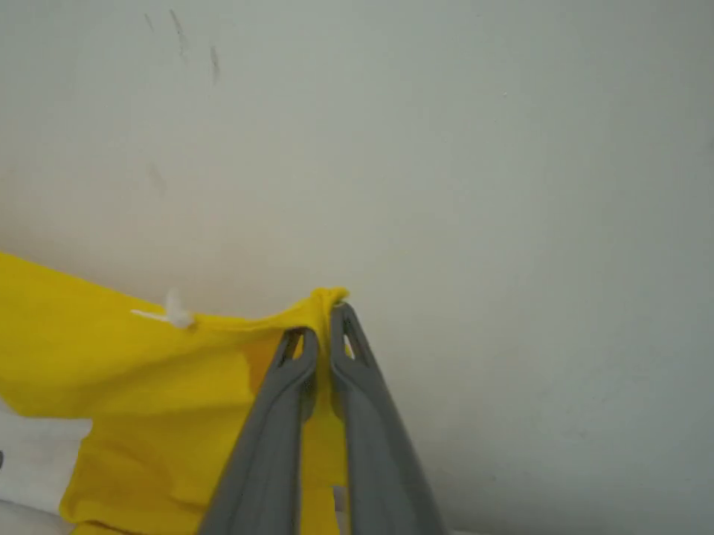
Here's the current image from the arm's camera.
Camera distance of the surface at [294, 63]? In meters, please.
The z-distance from the camera to the surface at [294, 63] is 0.165 meters.
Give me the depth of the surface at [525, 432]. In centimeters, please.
The distance from the camera to the surface at [525, 432] is 27.4 centimeters.
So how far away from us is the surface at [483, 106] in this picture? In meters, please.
The distance from the camera to the surface at [483, 106] is 0.174 meters.
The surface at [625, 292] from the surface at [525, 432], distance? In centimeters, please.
In the real scene, the surface at [625, 292] and the surface at [525, 432] are separated by 12.3 centimeters, point to point.
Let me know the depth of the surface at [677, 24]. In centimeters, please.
Seen from the camera, the surface at [677, 24] lies at a depth of 15.8 centimeters.
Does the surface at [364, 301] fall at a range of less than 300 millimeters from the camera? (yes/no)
Yes.
